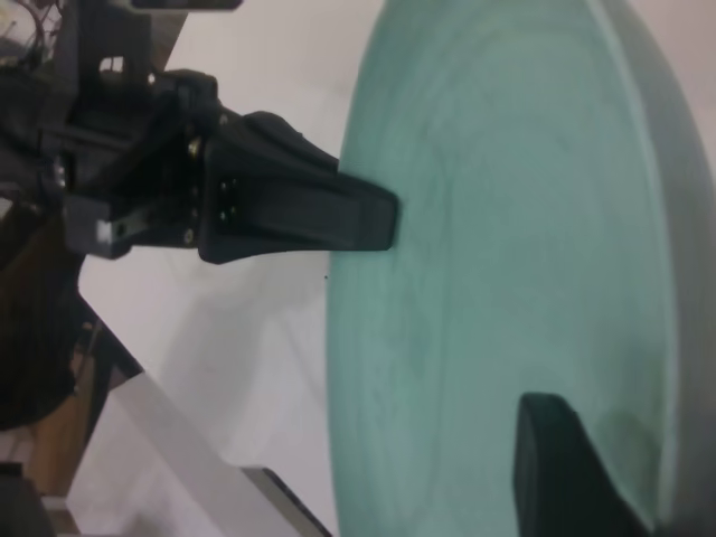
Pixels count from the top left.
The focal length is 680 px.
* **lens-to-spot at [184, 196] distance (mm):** 280
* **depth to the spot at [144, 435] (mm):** 1286
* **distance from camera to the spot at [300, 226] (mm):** 283
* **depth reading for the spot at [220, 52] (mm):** 712
